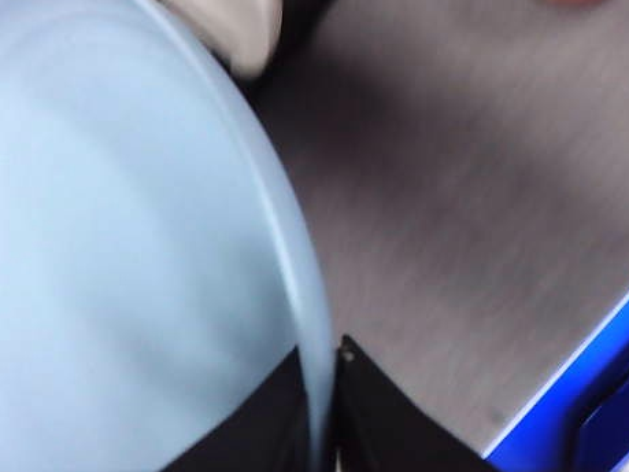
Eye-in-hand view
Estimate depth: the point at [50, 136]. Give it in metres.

0.202m.

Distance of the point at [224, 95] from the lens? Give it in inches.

4.4in.

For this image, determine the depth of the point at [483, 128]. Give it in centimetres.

37.2cm.

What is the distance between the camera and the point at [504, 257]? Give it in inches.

14.0in.

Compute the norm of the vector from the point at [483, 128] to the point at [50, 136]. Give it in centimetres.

25.4cm.

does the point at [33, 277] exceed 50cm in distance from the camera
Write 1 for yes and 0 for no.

0

